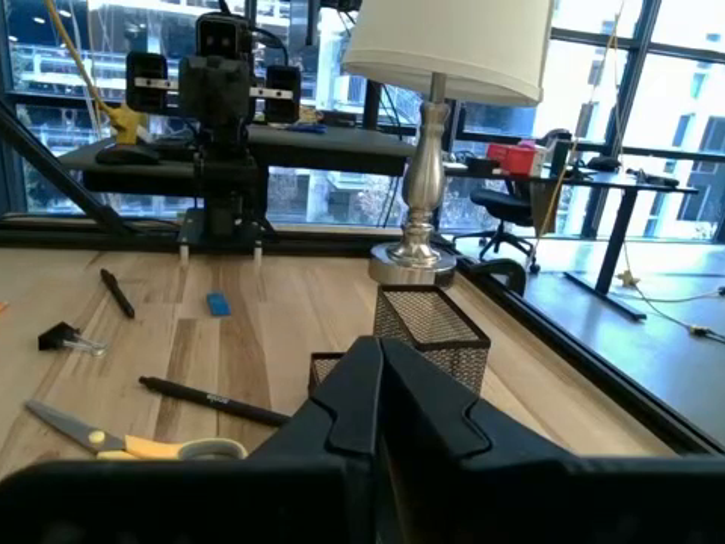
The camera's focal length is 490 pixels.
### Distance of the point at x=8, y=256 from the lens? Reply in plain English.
About 0.624 meters.

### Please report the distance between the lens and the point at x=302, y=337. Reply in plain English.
It's about 0.516 meters away.

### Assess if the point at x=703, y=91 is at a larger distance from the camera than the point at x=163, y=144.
yes

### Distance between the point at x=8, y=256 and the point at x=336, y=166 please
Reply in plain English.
Best guess: 0.638 meters.

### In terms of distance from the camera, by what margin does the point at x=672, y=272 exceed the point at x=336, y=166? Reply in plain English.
2.946 meters.

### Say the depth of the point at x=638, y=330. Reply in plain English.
I'd estimate 2.882 meters.

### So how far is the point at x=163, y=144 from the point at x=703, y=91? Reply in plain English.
Around 4.724 meters.

